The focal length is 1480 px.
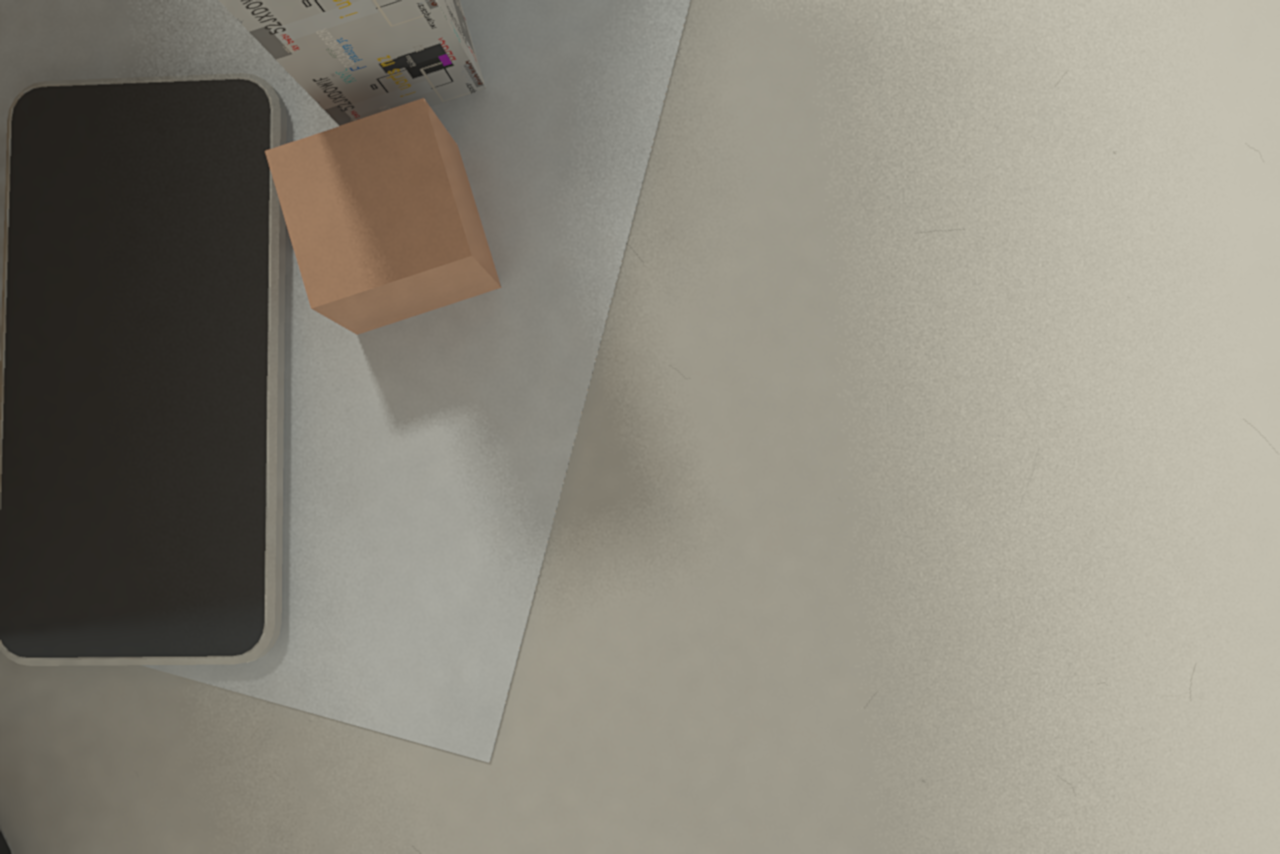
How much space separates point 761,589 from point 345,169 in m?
0.139

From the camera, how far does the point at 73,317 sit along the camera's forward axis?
0.369 m

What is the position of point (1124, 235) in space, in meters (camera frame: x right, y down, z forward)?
(0.117, -0.046, 0.359)

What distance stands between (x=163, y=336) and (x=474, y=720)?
122 millimetres

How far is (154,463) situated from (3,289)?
60 mm

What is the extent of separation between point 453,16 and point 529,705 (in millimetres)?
165

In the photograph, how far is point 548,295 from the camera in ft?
1.207

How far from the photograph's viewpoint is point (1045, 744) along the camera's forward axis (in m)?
0.349

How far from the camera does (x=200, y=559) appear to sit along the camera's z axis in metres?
0.360

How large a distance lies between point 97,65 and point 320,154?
0.088m

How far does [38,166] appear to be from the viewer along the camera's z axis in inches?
14.69

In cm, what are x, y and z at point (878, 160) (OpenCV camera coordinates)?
(5.9, -6.6, 36.5)

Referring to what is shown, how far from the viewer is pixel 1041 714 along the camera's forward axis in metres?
0.350

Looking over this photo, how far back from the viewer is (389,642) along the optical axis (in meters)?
0.363

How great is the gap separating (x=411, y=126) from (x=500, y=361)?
0.208ft

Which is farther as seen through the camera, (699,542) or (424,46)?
(699,542)

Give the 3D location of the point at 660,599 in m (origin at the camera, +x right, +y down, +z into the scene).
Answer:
(0.005, 0.042, 0.360)

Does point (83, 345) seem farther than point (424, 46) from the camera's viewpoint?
Yes

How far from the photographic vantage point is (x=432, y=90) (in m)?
0.364

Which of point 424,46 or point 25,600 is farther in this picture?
point 25,600

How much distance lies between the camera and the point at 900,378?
1.181 ft
